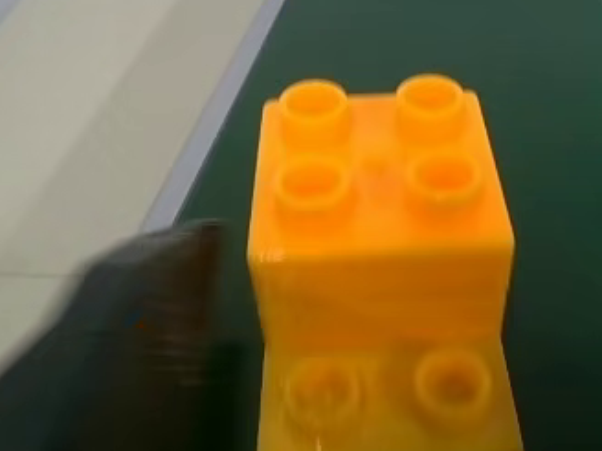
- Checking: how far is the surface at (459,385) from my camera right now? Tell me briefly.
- It's 0.085 m away.
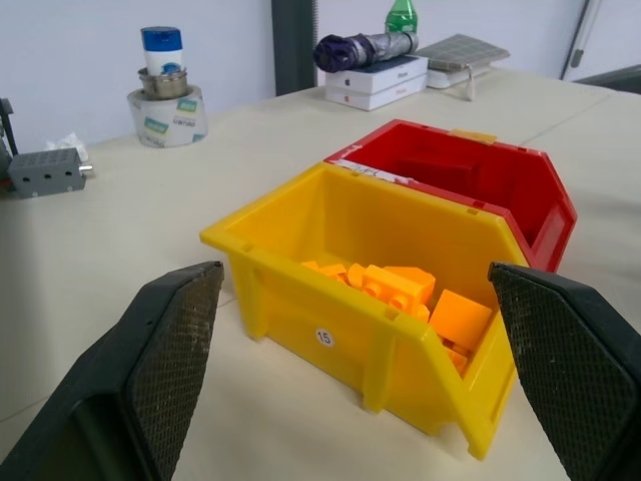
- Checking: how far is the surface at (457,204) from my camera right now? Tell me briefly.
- It's 0.242 m away.
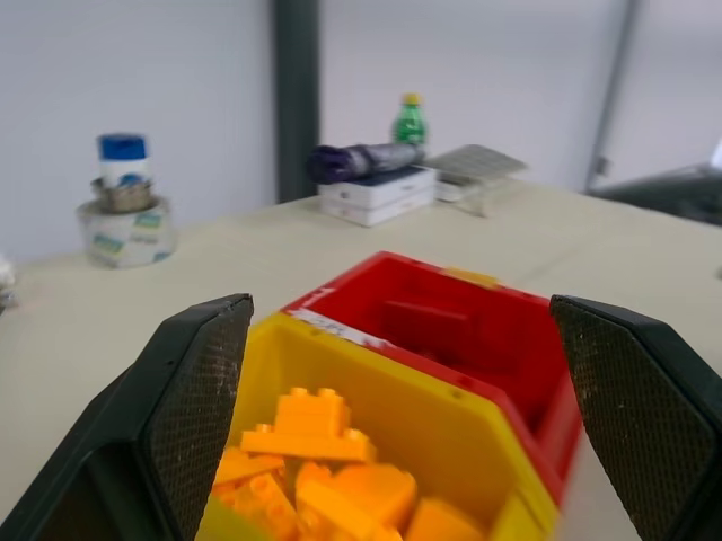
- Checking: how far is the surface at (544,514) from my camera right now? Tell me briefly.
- It's 0.181 m away.
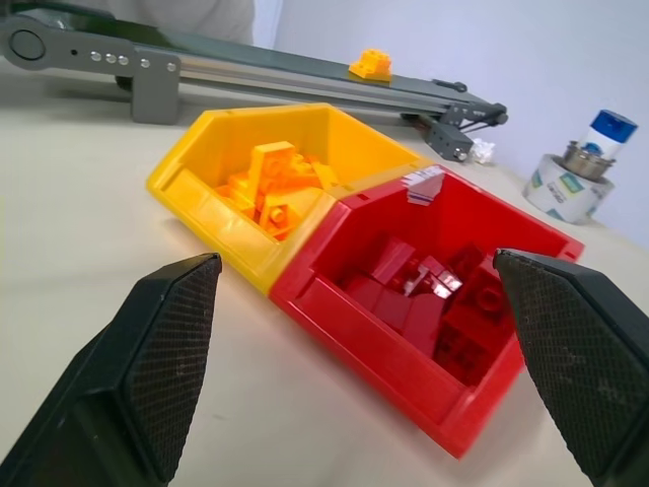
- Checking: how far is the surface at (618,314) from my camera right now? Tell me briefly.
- It's 0.066 m away.
